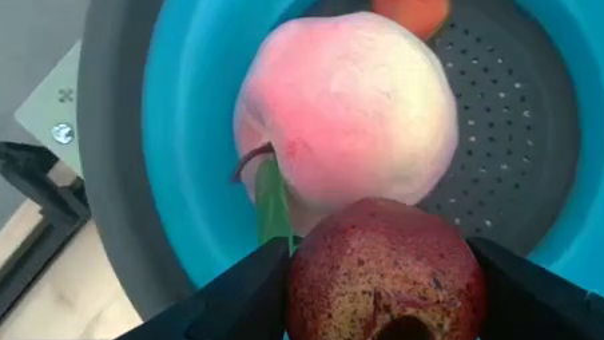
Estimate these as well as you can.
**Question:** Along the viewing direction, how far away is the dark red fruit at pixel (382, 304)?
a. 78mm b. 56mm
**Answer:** a

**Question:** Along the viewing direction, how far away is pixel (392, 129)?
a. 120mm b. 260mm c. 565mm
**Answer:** a

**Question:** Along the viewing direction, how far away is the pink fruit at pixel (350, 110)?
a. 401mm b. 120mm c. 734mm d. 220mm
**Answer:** b

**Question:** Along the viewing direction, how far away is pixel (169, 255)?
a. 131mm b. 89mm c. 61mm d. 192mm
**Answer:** a

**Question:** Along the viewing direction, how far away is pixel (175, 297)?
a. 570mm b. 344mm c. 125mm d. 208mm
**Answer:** c

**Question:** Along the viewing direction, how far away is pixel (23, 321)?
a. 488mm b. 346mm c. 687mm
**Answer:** b

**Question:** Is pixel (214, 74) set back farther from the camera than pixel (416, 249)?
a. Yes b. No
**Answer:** a

